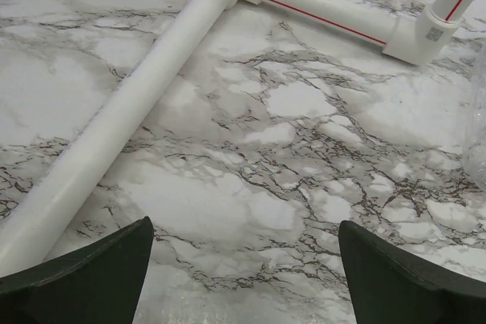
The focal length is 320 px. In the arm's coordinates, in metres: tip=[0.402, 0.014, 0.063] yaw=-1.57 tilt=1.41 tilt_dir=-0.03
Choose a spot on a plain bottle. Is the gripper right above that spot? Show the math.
Plain bottle: at (482, 164)
Going straight down, the gripper lands at: (235, 259)
Offset right in the picture ≈ 0.201 m
Offset up in the picture ≈ 0.087 m
Picture right, in the arm's axes = (cos(yaw), sin(yaw)) = (cos(-1.57), sin(-1.57)) = (0.001, -1.000)
Picture up, in the arm's axes = (-sin(yaw), cos(yaw)) = (1.000, 0.001)
Move = offset right × picture right + offset up × picture up = 0.201 × (0.001, -1.000) + 0.087 × (1.000, 0.001) = (0.087, -0.201) m
Goal = tip + move = (0.402, 0.014) + (0.087, -0.201) = (0.489, -0.187) m
Distance to move = √(0.087² + (-0.201)²) = 0.219 m
Lined up (within 0.02 m)? 0.219 ≥ 0.02, so no
